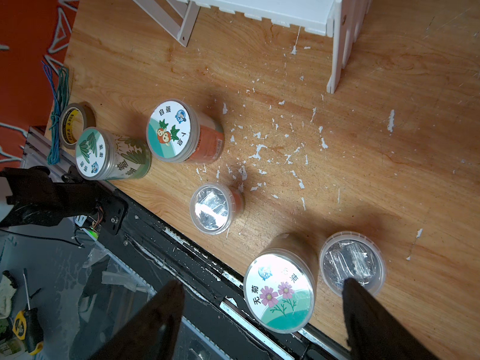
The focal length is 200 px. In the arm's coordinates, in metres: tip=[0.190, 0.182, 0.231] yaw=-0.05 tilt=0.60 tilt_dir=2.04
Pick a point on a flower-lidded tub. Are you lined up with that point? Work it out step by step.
Flower-lidded tub: pixel (280, 280)
Going straight down, the gripper lands at: (309, 218)
Offset right in the picture ≈ -0.024 m
Offset up in the picture ≈ -0.054 m
Picture right, in the arm's axes = (cos(yaw), sin(yaw)) = (cos(-0.05), sin(-0.05)) = (0.999, -0.050)
Picture up, in the arm's axes = (-sin(yaw), cos(yaw)) = (0.050, 0.999)
Move = offset right * picture right + offset up * picture up = -0.024 * (0.999, -0.050) + (-0.054) * (0.050, 0.999) = (-0.027, -0.053) m
New position = tip + move = (0.190, 0.182) + (-0.027, -0.053) = (0.163, 0.129) m
Length of the move = sqrt((-0.027)^2 + (-0.053)^2) = 0.059 m
Lined up (within 0.02 m)? 0.059 >= 0.02, so no
